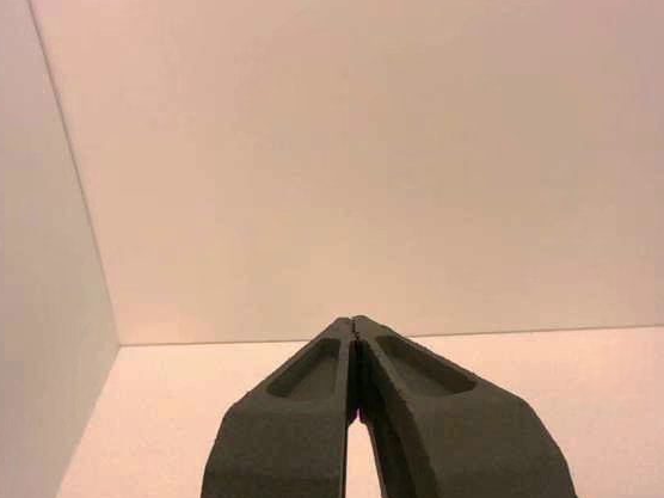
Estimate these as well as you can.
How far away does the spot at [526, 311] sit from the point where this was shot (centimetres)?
70.1 cm
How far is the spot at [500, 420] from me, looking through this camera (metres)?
0.079 m
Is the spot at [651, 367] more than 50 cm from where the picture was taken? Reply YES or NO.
YES
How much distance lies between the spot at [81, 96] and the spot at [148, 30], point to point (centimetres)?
10.4 cm
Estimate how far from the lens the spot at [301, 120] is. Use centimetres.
55.8 cm
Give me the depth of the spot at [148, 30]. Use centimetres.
50.9 cm
